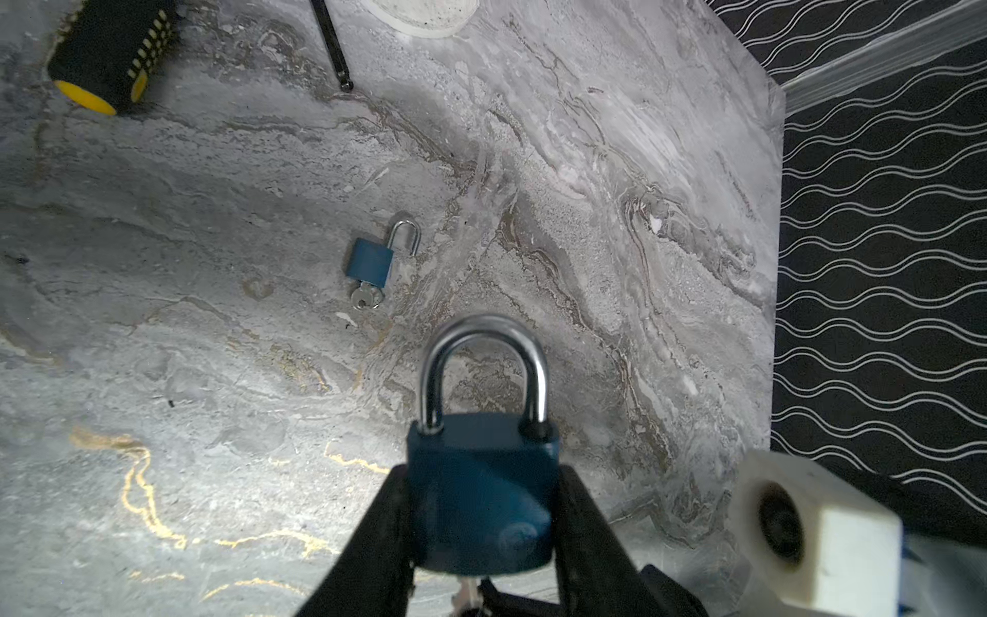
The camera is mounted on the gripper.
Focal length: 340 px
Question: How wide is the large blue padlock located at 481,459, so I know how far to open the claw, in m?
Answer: 0.036

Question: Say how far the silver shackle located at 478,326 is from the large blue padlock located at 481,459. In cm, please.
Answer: 2.8

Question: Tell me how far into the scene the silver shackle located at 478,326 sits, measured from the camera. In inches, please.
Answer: 3.2

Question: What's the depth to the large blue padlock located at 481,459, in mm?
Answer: 79

